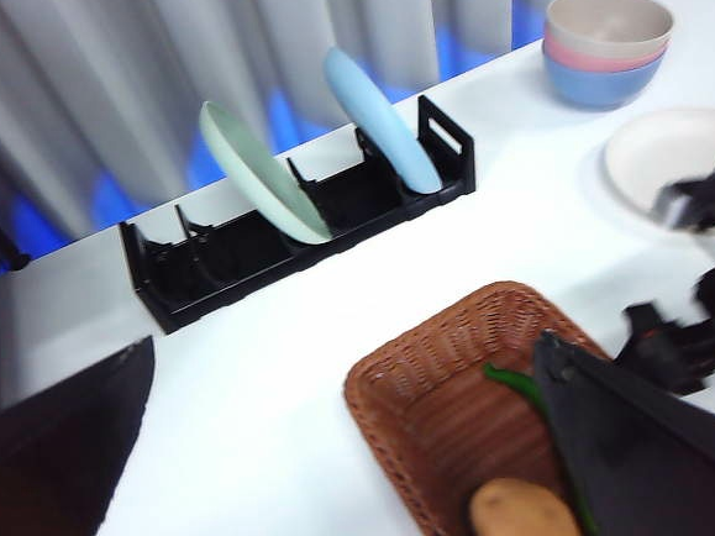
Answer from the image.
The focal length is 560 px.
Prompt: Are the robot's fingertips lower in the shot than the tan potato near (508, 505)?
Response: Nope.

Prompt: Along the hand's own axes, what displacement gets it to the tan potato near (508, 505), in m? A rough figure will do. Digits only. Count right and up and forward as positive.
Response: (0.11, -0.23, 0.18)

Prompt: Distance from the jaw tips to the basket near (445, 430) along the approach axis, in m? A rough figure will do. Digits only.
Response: 0.29

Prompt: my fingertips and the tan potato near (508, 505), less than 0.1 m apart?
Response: Nope.

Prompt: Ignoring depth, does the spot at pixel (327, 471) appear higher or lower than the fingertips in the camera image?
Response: Lower.

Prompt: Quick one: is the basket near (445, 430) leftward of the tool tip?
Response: Nope.

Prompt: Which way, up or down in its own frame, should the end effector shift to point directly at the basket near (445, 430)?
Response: down

